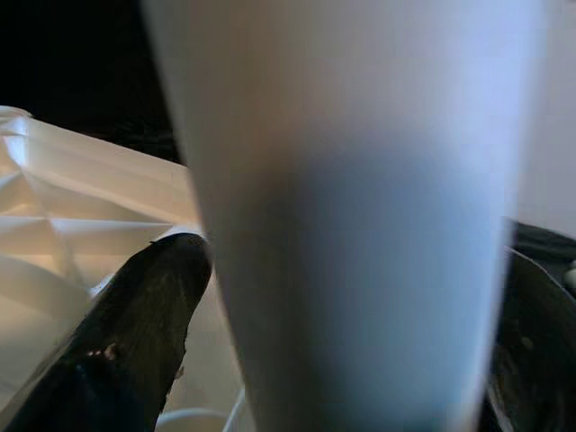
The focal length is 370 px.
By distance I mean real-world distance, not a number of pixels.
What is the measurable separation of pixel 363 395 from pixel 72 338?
0.050m

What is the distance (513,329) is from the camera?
65 mm

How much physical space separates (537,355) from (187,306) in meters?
0.067

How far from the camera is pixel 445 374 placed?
63 mm

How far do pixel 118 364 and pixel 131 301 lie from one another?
0.010 metres

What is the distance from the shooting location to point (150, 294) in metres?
0.066

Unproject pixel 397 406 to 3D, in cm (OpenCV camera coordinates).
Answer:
(1.8, 3.3, 6.0)

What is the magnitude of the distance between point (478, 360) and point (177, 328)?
59mm

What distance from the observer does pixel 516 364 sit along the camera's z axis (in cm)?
6.4

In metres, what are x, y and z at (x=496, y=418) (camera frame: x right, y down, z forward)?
(0.038, 0.038, 0.066)

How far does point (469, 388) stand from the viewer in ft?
0.214

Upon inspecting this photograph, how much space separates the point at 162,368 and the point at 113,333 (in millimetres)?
18

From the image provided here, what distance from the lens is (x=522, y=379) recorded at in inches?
2.48

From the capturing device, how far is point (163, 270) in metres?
0.072

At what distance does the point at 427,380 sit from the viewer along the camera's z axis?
2.40 inches

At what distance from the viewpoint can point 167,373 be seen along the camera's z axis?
7.8cm

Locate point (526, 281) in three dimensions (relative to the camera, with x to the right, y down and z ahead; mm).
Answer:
(43, 13, 65)

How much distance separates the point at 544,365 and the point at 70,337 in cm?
8.1
